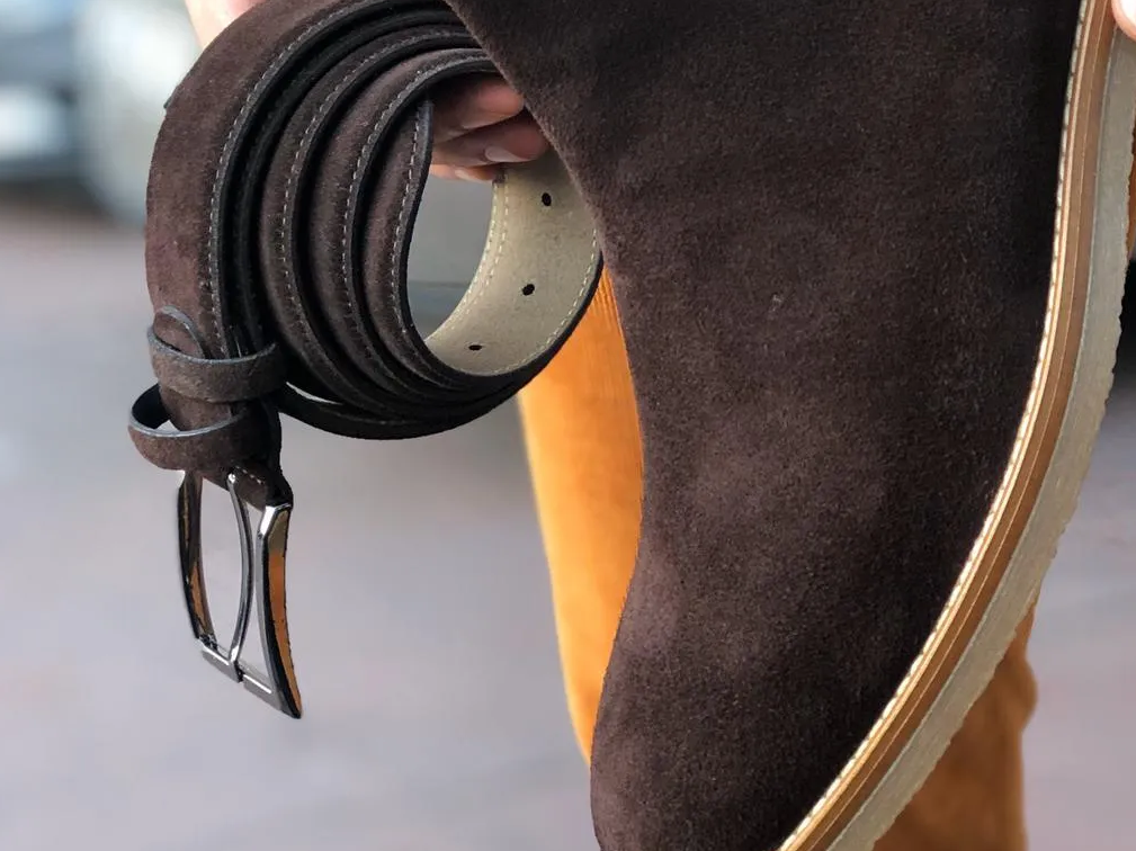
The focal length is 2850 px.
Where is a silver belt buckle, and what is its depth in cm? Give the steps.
Location: (256, 583)
Opposite edges: (229, 473), (265, 701)
Size in the image = √((265 - 229)² + (701 - 473)²) = 231 px
Physical size ≈ 4.4 cm
Distance from the camera = focal length · physical size / size in the image = 2850 · 4.4 / 231 = 54.3 cm
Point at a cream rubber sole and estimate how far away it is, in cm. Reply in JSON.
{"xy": [1072, 310], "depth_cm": 52.5}
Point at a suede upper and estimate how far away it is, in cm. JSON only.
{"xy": [779, 127], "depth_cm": 53.3}
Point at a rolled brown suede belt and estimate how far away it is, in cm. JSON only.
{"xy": [325, 268], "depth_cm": 55.8}
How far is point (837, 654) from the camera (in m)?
0.514
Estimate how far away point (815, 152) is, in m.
0.531
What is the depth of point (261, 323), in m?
0.562
